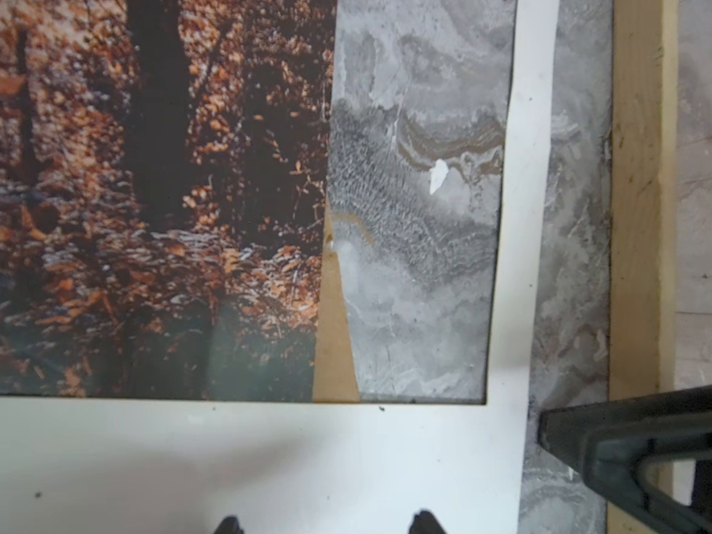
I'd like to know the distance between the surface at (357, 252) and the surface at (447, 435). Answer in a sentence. The direct distance between the surface at (357, 252) and the surface at (447, 435) works out to 7 cm.
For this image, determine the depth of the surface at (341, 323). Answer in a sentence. The distance between the lens and the surface at (341, 323) is 13 cm.
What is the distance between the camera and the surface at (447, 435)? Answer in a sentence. Measured from the camera, the surface at (447, 435) is 15 cm away.
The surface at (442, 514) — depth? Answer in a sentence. The range from the camera to the surface at (442, 514) is 14 cm.
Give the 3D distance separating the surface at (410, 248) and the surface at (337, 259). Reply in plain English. Straight-line distance, the surface at (410, 248) to the surface at (337, 259): 3 cm.
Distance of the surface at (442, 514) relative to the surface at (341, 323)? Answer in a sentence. Between the surface at (341, 323) and the surface at (442, 514), the distance is 8 cm.
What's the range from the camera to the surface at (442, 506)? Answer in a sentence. The depth of the surface at (442, 506) is 14 cm.
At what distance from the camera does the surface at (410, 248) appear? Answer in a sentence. Looking through the camera, the surface at (410, 248) is about 15 cm away.
